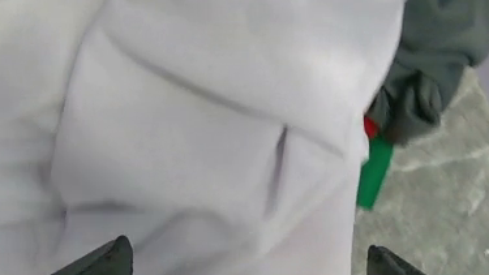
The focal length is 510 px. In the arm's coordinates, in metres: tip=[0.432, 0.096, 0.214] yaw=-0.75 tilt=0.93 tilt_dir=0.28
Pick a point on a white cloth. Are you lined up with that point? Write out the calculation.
White cloth: at (101, 59)
Where the gripper would land if it went straight down: (154, 218)
Offset right in the image: about -0.020 m
Offset up in the image: about 0.062 m
Image right, in the arm's axes = (cos(yaw), sin(yaw)) = (cos(-0.75), sin(-0.75)) = (0.732, -0.682)
Image up, in the arm's axes = (-sin(yaw), cos(yaw)) = (0.682, 0.732)
Move = offset right * image right + offset up * image up = -0.020 * (0.732, -0.682) + 0.062 * (0.682, 0.732) = (0.028, 0.059) m
Target = tip + move = (0.432, 0.096) + (0.028, 0.059) = (0.460, 0.155) m
Distance to move = sqrt(0.028^2 + 0.059^2) = 0.065 m
Lined up (within 0.02 m)? 0.065 >= 0.02, so no
